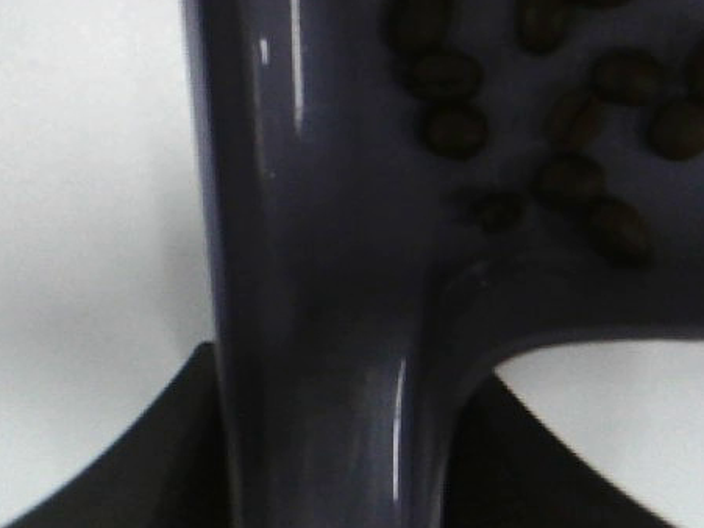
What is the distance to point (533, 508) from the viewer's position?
0.257 feet

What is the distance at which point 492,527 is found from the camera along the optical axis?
0.290ft

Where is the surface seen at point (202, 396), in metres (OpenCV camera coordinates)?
(-0.019, 0.017, 0.099)

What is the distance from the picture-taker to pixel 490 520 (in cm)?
8.9

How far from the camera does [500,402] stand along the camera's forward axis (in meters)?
0.100

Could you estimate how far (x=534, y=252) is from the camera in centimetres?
12.5

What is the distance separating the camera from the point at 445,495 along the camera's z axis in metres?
0.111

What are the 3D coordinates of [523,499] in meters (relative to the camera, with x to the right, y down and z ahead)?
(0.017, 0.023, 0.080)

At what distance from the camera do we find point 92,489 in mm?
79

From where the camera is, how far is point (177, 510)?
79 mm

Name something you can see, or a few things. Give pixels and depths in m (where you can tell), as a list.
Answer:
- dustpan (323, 247)
- coffee beans (573, 114): 0.119 m
